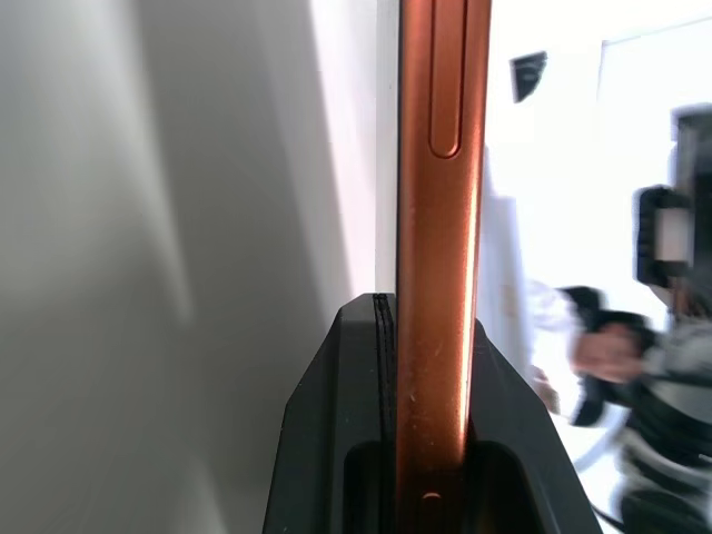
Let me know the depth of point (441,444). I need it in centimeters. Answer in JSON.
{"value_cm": 5.8}
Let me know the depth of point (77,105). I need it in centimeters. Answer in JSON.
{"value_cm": 7.7}
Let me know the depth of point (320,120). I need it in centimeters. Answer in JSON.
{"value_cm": 15.2}
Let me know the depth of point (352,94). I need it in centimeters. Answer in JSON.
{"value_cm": 17.3}
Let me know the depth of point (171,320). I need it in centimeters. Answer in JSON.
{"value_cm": 8.9}
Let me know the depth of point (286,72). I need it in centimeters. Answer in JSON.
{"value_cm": 13.4}
